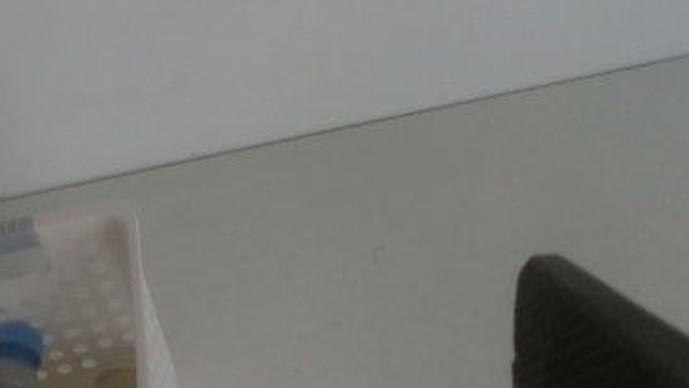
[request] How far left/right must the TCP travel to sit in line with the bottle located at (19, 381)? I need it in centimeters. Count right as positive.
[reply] -12.0
